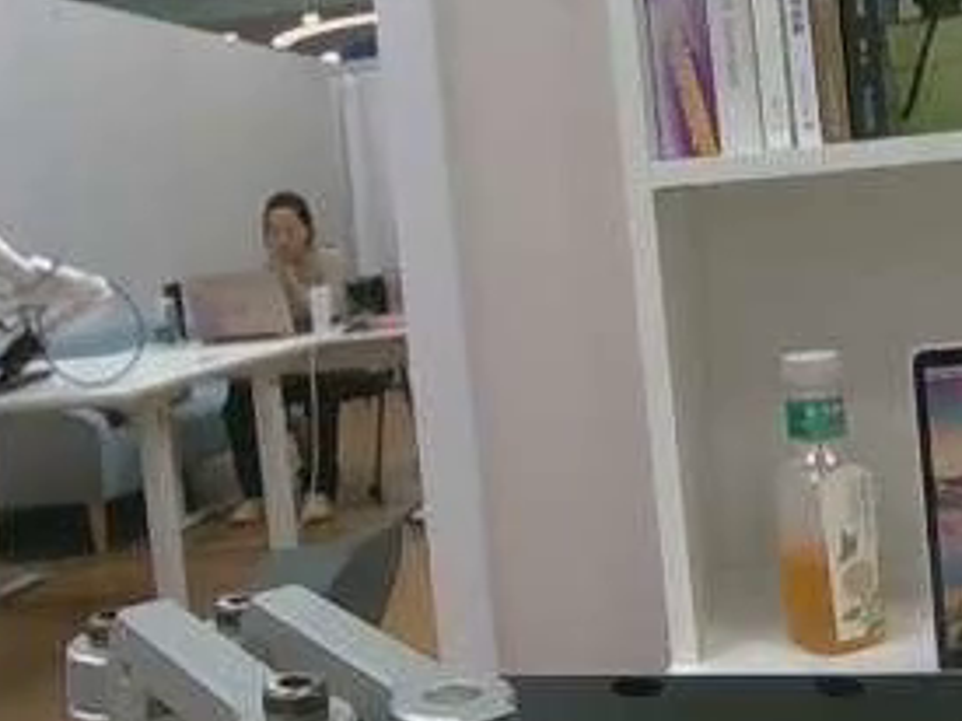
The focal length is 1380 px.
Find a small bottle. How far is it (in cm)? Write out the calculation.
Position in the image: (823, 498)
Edge pixels: (776, 504), (874, 499)
Size in pixels = √((874 − 776)² + (504 − 499)²) = 98 px
Actual size ≈ 6.7 cm
Distance = focal length × actual size ÷ size in pixels = 1380 × 6.7 ÷ 98 = 94.3 cm
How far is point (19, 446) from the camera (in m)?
4.550
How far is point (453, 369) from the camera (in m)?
1.204
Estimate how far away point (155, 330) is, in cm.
465.9
